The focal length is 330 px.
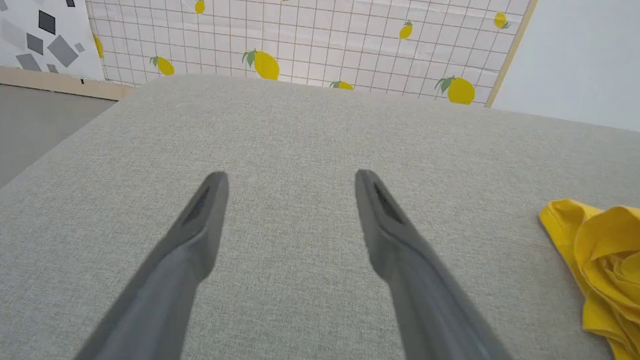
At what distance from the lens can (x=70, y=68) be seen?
995 millimetres

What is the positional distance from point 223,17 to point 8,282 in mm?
878

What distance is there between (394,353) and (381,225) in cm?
14.4

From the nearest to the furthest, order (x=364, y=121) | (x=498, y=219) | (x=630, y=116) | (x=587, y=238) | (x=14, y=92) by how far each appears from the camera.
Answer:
(x=587, y=238), (x=498, y=219), (x=364, y=121), (x=14, y=92), (x=630, y=116)

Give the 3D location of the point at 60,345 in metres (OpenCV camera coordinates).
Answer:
(-0.148, 0.096, 0.170)

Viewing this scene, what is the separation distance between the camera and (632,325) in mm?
213

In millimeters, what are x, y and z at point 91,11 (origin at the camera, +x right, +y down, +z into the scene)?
(-700, -518, 874)

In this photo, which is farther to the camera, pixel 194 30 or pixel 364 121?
pixel 194 30

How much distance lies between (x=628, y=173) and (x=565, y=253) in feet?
0.662

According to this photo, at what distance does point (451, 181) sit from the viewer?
315 millimetres

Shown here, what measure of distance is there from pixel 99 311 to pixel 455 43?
3.231 ft

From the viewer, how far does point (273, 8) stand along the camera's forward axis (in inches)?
33.91

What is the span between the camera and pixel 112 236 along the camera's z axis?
22.6 cm

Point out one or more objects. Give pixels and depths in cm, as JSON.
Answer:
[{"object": "garment", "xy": [619, 250], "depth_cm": 23.1}, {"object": "lemon-print screen", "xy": [285, 11], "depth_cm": 86.5}]

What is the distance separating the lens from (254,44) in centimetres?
92.4

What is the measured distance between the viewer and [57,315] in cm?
18.1

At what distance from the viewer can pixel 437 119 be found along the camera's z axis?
426 millimetres

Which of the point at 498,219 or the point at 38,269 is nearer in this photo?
the point at 38,269
